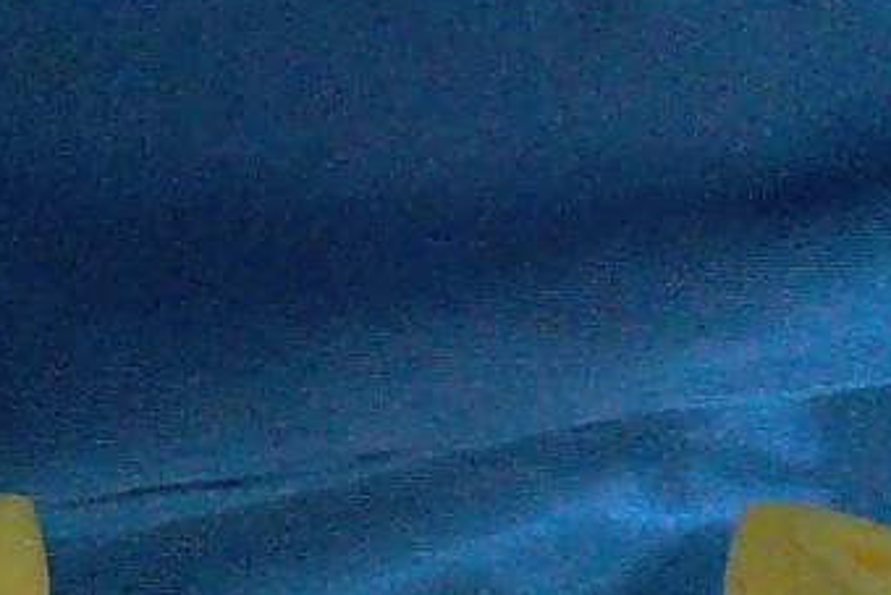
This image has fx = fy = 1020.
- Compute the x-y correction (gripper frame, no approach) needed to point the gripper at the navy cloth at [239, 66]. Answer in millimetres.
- 17 millimetres to the left / 30 millimetres up
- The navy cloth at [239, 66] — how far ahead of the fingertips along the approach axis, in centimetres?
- around 4.6 centimetres
